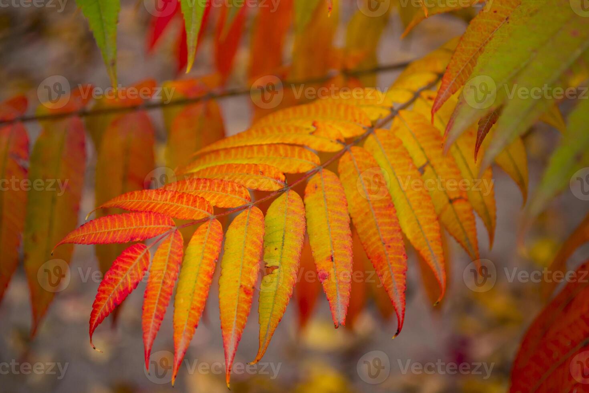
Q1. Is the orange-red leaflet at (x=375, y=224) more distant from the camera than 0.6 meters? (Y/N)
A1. N.

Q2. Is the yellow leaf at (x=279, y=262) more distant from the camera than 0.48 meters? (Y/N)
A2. N.

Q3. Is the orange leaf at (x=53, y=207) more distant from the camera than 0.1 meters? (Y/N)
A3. Y.

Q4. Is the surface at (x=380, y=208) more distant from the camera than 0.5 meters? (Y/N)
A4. N.

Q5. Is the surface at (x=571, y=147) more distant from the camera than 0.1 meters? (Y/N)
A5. Y.

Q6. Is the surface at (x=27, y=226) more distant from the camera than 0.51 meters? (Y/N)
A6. N.

